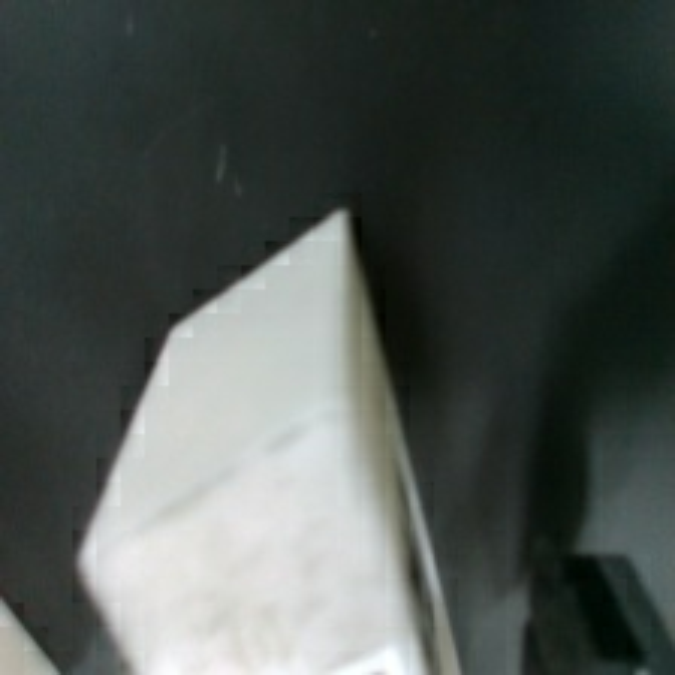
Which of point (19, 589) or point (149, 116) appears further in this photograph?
point (19, 589)

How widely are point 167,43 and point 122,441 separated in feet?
0.13

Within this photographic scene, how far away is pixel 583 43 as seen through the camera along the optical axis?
64 mm

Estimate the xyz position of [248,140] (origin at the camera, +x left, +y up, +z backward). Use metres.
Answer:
(0.013, 0.015, -0.067)

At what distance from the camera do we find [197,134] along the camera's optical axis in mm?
67

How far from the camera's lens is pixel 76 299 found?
74 mm

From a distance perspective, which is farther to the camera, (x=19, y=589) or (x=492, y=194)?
(x=19, y=589)

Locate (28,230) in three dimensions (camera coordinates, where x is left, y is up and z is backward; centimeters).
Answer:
(4.7, 0.9, -7.1)

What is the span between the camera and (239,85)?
6.5cm

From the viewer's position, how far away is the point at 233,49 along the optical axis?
0.06 m

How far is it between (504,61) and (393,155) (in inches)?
0.64

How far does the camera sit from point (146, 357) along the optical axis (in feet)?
0.25

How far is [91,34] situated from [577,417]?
80 mm

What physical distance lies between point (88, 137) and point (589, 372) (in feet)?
0.26

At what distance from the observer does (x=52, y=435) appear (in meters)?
0.08

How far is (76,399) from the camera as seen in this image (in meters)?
0.08

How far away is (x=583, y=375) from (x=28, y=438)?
0.302 feet

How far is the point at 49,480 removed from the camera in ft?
0.27

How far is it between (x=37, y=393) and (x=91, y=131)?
0.03m

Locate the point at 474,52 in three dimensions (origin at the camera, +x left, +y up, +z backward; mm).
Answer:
(-18, 21, -64)
